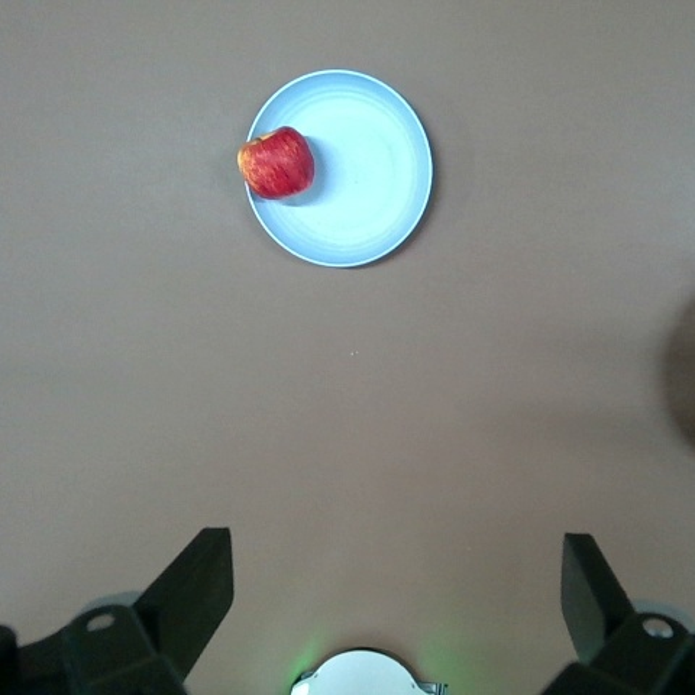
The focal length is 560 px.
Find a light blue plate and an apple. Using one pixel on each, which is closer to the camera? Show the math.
Light blue plate: pixel (365, 201), depth ≈ 60.7 cm
Apple: pixel (275, 159), depth ≈ 54.3 cm
Compare the depths: 54.3 < 60.7
Closer: apple
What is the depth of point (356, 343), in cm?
64.5
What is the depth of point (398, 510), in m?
0.683
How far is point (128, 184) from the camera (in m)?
0.616
